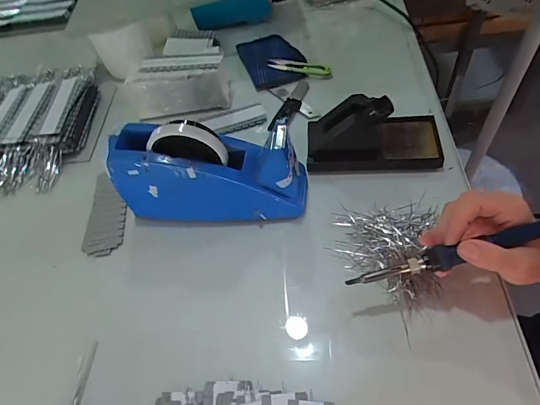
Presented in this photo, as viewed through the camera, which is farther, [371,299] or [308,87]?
[308,87]

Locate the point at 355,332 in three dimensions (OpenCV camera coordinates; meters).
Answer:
(0.081, 0.123, 0.347)

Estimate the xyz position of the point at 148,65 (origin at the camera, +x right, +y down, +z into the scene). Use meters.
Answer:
(-0.179, -0.202, 0.534)

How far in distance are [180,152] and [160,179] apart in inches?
1.55

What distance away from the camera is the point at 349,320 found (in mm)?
354

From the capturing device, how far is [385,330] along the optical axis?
0.343 meters

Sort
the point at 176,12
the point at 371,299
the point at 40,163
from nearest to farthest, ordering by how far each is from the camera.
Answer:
the point at 371,299 < the point at 40,163 < the point at 176,12

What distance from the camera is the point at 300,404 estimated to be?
12.33 inches

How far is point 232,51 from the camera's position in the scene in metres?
0.630

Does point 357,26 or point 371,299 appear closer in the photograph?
point 371,299

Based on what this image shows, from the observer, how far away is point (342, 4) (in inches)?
25.86

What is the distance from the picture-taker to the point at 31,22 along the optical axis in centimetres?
76.3

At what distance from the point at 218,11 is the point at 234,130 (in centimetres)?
26.7

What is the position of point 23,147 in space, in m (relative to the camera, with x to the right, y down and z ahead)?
(-0.353, -0.079, 0.524)

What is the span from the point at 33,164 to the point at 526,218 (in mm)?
592

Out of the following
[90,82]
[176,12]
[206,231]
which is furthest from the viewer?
[176,12]

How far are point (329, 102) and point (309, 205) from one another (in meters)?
0.226

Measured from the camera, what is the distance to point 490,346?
1.056 ft

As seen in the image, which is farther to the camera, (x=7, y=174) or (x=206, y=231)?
(x=7, y=174)

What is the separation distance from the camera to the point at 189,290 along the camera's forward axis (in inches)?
16.18

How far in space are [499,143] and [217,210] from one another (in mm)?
1183

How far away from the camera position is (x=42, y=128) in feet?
1.723

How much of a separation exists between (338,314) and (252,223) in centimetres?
14.0
